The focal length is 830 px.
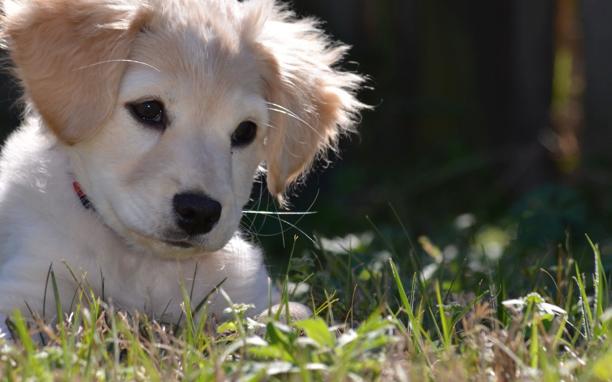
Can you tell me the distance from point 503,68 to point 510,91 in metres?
0.16

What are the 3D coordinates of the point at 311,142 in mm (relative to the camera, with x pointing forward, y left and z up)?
(3185, -20, 189)

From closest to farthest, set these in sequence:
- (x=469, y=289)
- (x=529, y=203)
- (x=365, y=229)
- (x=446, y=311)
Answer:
1. (x=446, y=311)
2. (x=469, y=289)
3. (x=529, y=203)
4. (x=365, y=229)

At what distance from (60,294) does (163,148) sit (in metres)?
0.59

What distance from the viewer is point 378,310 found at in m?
2.00

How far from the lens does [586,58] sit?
17.8 ft

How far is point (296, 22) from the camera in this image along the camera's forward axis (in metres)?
3.43

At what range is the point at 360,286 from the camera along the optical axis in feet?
9.38

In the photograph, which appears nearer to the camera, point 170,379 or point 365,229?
point 170,379

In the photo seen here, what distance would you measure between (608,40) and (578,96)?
0.91 metres

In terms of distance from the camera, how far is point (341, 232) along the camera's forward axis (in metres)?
4.89

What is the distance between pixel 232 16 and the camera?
2969 mm

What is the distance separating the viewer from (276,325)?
1955 millimetres

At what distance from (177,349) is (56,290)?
15.9 inches

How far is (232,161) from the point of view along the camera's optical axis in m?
2.81

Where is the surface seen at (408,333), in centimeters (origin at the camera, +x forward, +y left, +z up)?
(229, -28, -39)

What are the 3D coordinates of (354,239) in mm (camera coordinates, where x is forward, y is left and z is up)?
(3887, -228, -228)

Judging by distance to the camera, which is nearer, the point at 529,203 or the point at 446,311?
the point at 446,311

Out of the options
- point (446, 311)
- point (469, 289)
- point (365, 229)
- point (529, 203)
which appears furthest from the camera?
point (365, 229)

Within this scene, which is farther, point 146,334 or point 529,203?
point 529,203

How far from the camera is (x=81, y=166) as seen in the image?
2.75 m

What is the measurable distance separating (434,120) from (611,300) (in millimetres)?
3052

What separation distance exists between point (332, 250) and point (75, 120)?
48.8 inches
